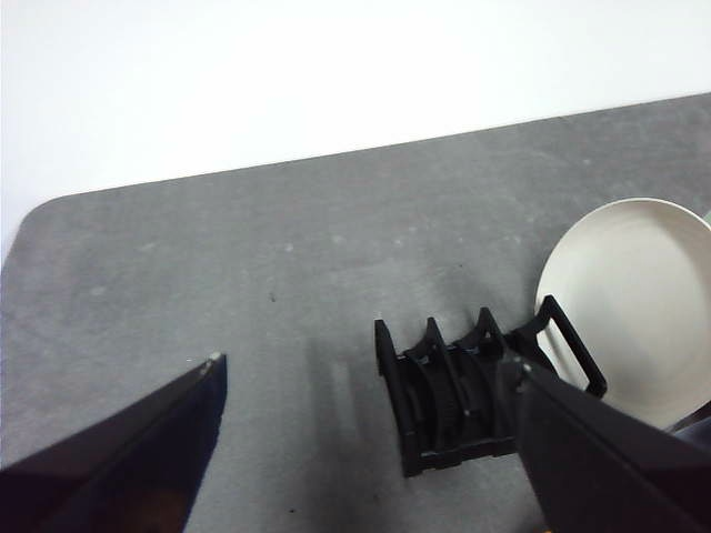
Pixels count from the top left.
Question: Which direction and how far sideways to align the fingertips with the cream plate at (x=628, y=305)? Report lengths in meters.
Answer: 0.243m to the right

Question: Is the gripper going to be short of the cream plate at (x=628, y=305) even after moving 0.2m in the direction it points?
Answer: Yes

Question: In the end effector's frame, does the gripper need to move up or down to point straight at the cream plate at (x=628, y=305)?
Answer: Down

